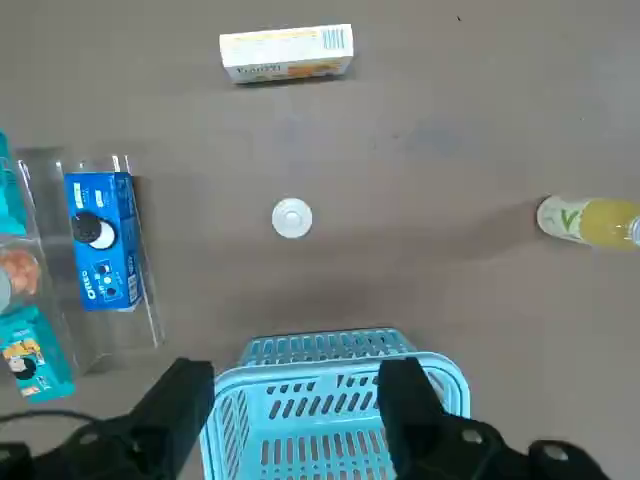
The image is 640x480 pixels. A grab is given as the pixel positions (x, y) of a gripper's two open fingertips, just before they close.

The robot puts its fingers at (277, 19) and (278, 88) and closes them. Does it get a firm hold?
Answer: Yes

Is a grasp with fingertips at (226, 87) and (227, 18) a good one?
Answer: No

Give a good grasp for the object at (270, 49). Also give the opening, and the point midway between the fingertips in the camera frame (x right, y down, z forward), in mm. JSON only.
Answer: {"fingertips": [[283, 22], [293, 83]], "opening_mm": 72, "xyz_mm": [-43, -237, 477]}

